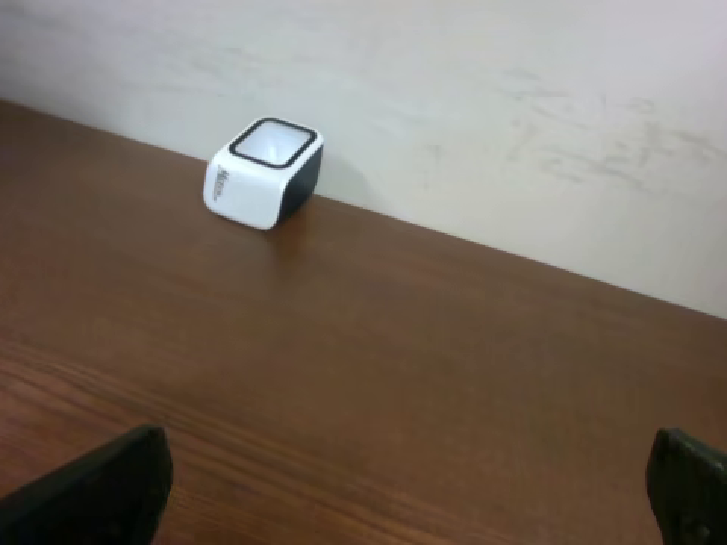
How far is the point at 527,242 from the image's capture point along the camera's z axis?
0.60m

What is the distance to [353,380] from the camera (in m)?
0.36

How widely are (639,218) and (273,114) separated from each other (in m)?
0.46

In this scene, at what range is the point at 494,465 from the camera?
0.32 m

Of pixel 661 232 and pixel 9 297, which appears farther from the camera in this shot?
pixel 661 232

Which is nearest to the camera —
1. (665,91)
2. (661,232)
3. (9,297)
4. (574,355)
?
(9,297)

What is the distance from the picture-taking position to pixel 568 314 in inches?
20.07

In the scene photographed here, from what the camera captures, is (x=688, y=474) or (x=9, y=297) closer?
(x=688, y=474)

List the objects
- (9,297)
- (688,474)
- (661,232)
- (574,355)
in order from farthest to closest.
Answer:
(661,232)
(574,355)
(9,297)
(688,474)

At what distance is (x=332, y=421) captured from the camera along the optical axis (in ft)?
1.07

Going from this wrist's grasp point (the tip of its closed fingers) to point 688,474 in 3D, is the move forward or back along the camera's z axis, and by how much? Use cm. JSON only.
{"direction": "back", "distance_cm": 1.7}

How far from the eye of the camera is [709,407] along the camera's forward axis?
16.23 inches

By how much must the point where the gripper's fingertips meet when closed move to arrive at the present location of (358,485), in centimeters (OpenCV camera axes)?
(-1.1, 8.9, 19.2)

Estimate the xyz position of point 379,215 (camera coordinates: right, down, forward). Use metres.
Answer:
(0.022, -0.074, 0.639)

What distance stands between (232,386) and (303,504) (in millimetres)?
100

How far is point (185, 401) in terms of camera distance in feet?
1.05

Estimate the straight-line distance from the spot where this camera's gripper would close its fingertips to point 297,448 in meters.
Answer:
0.23

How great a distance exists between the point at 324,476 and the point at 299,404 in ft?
0.19

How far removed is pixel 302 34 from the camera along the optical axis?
57.4 centimetres

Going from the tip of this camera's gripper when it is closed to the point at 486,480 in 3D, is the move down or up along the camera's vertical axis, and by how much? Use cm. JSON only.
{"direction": "down", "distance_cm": 9.7}

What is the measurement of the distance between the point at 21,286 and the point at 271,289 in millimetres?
183

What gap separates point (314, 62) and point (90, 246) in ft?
1.04

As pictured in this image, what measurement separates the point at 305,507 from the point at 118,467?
0.21 metres

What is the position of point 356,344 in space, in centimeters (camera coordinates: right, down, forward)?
(-0.4, 5.8, 40.2)

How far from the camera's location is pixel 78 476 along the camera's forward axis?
2.93 inches

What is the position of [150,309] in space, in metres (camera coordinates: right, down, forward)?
(-0.162, 0.028, 0.392)

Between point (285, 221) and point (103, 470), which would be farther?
point (285, 221)
